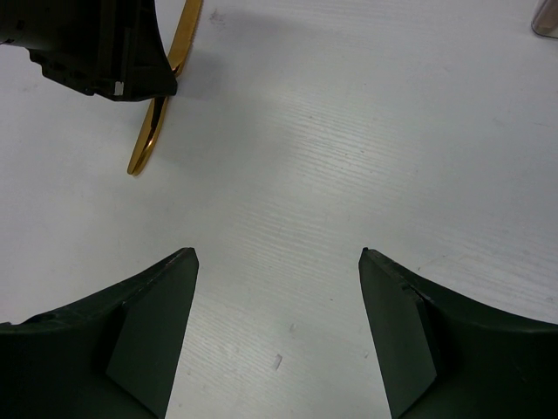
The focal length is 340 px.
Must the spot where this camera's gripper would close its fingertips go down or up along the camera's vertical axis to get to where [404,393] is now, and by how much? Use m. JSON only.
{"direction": "down", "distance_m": 0.031}

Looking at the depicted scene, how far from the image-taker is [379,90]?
253mm

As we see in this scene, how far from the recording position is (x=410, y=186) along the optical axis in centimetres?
23.7

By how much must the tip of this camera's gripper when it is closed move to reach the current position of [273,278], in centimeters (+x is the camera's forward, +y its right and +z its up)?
(11.0, -0.2, -3.2)

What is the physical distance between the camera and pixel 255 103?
284 mm

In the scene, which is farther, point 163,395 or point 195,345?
point 195,345

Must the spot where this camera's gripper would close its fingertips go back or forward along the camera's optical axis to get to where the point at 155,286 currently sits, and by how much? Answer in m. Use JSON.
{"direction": "back", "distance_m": 0.046}

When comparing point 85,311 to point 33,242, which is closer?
point 85,311

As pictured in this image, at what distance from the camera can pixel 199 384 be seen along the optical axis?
266 millimetres

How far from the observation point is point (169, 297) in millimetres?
115

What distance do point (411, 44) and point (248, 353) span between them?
0.847 ft

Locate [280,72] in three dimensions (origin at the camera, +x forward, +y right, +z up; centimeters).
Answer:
(28.1, 0.4, 11.1)

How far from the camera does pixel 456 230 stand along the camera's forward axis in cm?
22.5

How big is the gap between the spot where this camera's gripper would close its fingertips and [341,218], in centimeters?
11.2

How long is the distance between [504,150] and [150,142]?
0.28 meters

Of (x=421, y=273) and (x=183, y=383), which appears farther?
(x=183, y=383)

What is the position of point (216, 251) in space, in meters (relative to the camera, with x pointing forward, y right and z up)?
(0.277, -0.048, -0.035)

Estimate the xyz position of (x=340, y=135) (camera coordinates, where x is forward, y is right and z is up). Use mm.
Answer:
(258, 48, 54)

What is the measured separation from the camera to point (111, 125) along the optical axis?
12.98 inches

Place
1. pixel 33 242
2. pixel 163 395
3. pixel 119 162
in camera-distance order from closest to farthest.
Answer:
1. pixel 163 395
2. pixel 119 162
3. pixel 33 242

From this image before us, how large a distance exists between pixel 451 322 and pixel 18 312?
1.317 ft

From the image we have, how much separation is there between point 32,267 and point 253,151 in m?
0.25

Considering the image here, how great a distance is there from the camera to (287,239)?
26.0 cm

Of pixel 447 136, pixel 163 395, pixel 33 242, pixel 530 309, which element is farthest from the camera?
pixel 33 242

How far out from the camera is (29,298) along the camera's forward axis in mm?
334

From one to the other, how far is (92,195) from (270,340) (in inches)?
8.48

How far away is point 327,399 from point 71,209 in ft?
0.94
